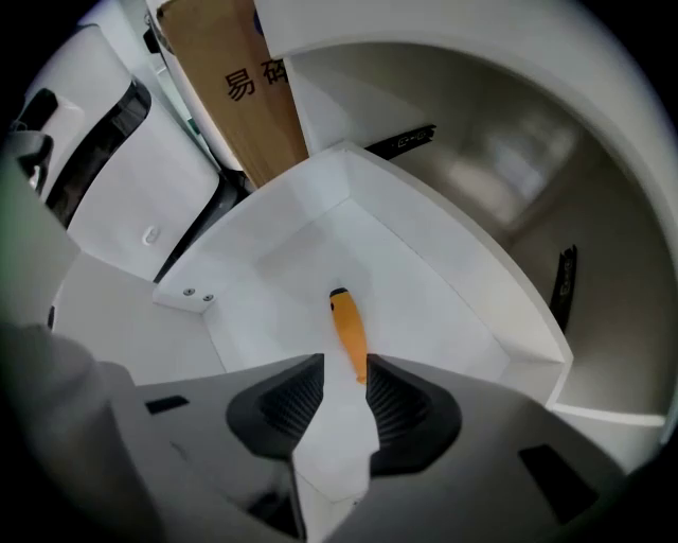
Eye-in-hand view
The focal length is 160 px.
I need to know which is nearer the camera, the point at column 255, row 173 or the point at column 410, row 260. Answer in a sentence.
Pretty sure it's the point at column 410, row 260.
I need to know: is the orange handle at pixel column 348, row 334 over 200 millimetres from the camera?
no
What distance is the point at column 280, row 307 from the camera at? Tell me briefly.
173 millimetres.
